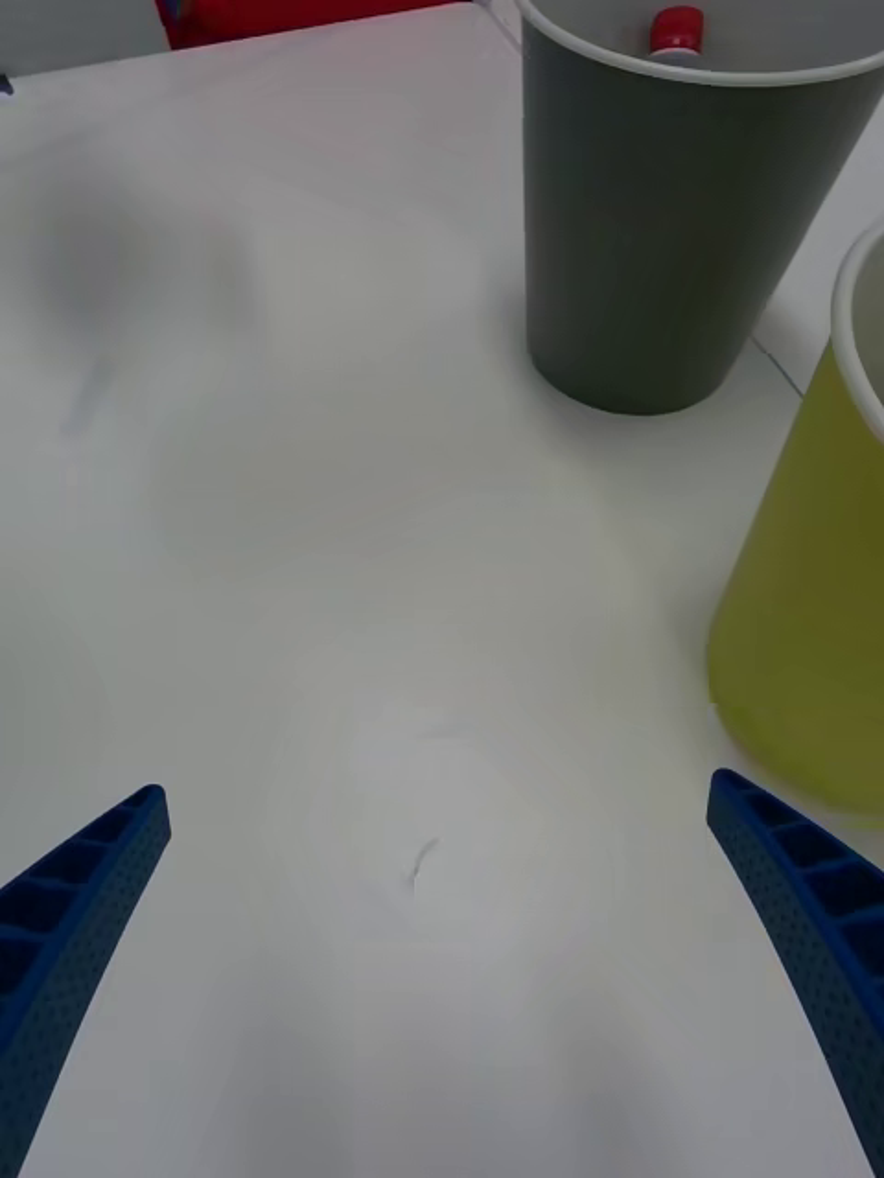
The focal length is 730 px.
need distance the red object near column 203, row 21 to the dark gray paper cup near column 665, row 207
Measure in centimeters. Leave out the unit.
77
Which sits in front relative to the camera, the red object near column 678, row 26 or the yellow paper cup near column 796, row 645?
yellow paper cup
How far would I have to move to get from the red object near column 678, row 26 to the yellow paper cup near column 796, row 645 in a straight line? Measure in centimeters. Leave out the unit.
39
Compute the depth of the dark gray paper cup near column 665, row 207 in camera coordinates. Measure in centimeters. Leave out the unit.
37
